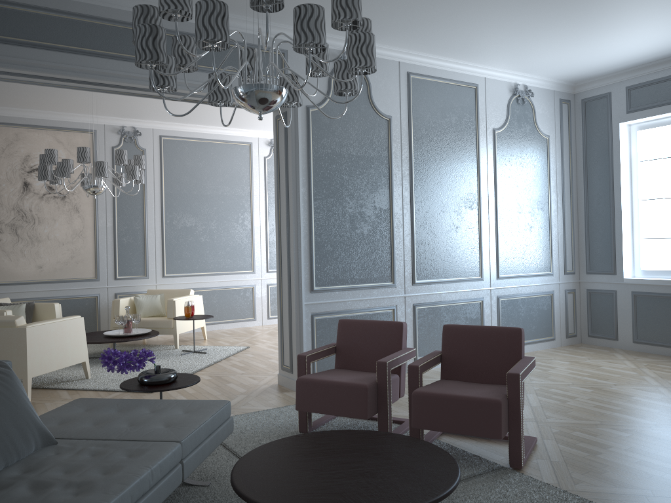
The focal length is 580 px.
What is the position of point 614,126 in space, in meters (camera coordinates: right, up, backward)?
(2.80, 1.15, -5.82)

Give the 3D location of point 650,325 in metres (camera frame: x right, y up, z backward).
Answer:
(3.01, -0.81, -5.55)

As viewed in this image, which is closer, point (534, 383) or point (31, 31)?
point (31, 31)

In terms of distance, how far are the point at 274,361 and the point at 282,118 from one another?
336cm

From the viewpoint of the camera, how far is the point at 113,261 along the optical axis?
717 centimetres

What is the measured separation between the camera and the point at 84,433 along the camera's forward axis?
7.60ft

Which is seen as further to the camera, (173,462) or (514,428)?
(514,428)

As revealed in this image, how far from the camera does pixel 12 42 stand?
11.3ft

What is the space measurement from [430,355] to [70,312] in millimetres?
5190

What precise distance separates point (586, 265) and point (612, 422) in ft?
9.65

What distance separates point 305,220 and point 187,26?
1.60 meters

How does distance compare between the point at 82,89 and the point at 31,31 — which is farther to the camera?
the point at 82,89

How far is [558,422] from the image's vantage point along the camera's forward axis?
3.49 meters

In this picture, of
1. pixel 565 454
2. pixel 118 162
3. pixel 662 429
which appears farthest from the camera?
pixel 118 162

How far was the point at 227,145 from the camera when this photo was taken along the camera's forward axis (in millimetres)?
7982

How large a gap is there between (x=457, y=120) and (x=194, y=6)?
2529 mm

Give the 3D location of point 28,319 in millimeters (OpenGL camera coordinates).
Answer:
(-3247, -825, -6146)

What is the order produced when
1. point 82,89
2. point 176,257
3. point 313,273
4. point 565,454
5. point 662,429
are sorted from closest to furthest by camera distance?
1. point 565,454
2. point 662,429
3. point 82,89
4. point 313,273
5. point 176,257

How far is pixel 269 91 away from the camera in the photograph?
2325mm

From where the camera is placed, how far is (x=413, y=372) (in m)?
3.02

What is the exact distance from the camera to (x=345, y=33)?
14.8ft

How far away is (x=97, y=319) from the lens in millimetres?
7051

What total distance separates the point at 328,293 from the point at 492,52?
2.54 m
